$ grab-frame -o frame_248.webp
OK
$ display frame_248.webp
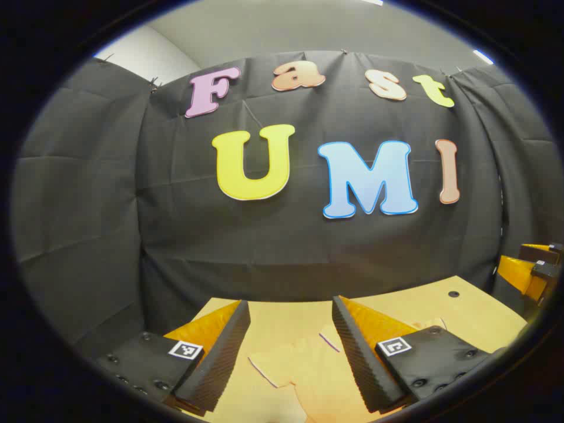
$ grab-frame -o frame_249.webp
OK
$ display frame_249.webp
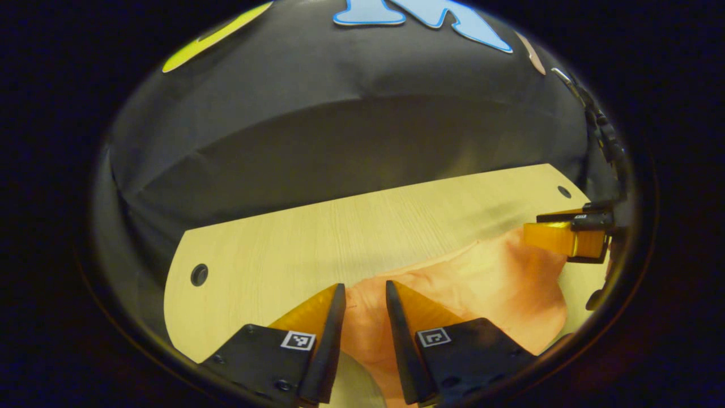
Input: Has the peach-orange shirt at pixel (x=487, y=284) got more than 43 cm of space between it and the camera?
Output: No.
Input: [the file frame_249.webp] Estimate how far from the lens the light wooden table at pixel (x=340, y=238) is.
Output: Close to 28.1 cm.
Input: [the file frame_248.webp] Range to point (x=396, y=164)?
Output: Looks like 59.0 cm.
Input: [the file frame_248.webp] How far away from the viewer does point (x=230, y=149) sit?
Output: It's roughly 67.3 cm from the lens.
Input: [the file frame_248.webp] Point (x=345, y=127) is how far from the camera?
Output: 61.5 cm or so.
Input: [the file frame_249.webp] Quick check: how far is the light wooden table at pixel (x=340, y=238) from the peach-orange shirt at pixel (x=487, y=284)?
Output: Around 23.2 cm, point to point.
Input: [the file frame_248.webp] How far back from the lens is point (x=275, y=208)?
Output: About 66.8 cm from the camera.
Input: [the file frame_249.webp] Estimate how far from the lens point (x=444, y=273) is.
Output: The camera is 19.9 cm from point (x=444, y=273).
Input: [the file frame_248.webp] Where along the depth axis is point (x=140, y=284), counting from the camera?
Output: The depth is 69.3 cm.
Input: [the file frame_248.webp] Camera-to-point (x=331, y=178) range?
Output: The camera is 62.5 cm from point (x=331, y=178).
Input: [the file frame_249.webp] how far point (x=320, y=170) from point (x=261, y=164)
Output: Roughly 10.8 cm.
